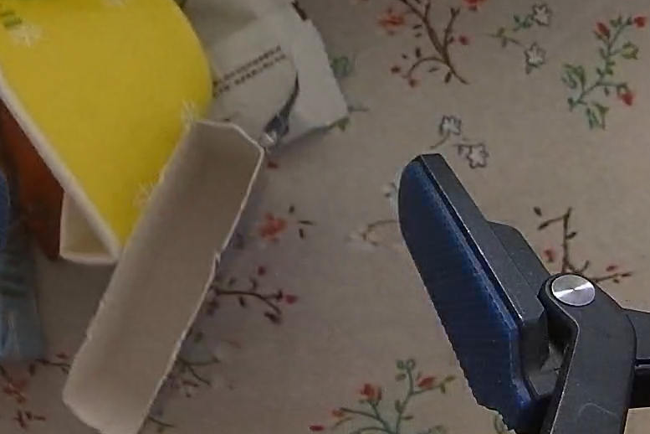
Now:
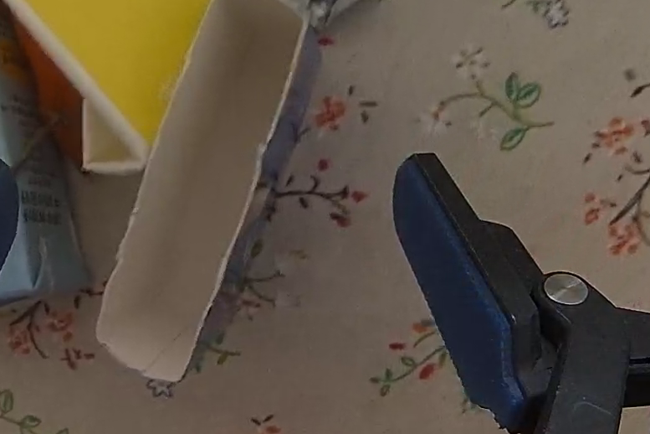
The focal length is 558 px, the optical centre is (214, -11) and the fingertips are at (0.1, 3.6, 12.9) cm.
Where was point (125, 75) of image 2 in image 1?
[103, 179]
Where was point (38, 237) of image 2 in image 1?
[7, 309]
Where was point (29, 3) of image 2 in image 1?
[23, 105]
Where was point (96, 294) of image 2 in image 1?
[52, 364]
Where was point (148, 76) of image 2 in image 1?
[124, 184]
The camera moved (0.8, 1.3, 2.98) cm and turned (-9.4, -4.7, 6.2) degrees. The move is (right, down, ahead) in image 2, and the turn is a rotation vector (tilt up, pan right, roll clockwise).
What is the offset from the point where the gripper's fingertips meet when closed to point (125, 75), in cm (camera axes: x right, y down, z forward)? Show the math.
Same point in image 1: (103, 179)
Lens distortion: too large to triangulate
Depth by eye: about 13.7 cm
Right of the camera = (x - centre x) * depth / focal length = (125 - 214) * 13.7 / 558 = -2.2 cm
Down from the camera = (y - centre y) * depth / focal length = (75 - (-11)) * 13.7 / 558 = 2.1 cm
Offset = (right, down, depth) - fingertips = (-2.2, 2.1, 13.7) - (0.1, 3.6, 12.9) = (-2.3, -1.5, 0.8) cm
Between the fingers? maybe
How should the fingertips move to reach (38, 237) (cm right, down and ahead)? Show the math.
Same point in image 1: (7, 309)
Lens distortion: too large to triangulate
Depth by eye: about 16.3 cm
Right of the camera: about -5.8 cm
Down from the camera: about 8.1 cm
Offset = (right, down, depth) - fingertips = (-5.8, 8.1, 16.3) - (0.1, 3.6, 12.9) = (-5.9, 4.5, 3.4) cm
Between the fingers? no
